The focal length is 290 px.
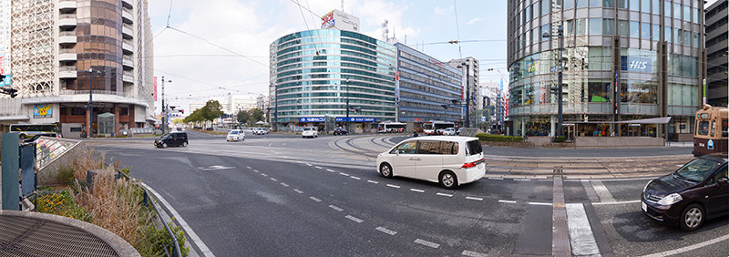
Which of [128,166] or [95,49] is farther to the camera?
[95,49]

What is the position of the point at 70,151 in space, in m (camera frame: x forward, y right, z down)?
(8.98, -9.06, 0.72)

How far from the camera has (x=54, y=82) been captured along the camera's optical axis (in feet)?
146

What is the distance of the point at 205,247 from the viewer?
15.6 feet

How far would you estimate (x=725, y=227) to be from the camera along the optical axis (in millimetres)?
5398

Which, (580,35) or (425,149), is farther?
(580,35)

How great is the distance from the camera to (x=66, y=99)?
4369 centimetres

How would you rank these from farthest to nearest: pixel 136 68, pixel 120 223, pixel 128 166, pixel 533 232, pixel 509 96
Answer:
pixel 136 68
pixel 509 96
pixel 128 166
pixel 533 232
pixel 120 223

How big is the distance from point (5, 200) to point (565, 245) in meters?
9.64

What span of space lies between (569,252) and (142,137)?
5358 cm

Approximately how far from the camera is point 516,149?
23.3m

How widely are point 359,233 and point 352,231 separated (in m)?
0.17

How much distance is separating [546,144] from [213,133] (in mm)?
60380

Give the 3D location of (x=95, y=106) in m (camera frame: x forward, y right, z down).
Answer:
(46.47, -42.99, -3.56)

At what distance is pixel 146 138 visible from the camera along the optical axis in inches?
1654

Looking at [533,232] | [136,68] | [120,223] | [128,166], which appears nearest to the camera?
[120,223]

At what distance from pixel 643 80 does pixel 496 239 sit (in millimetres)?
41487

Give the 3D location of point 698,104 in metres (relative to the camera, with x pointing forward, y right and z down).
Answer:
(36.44, 41.81, -3.02)

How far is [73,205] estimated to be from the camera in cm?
529

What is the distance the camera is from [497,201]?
764 cm

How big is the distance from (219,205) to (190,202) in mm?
874

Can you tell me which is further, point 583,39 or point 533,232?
point 583,39

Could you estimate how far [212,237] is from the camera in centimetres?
521
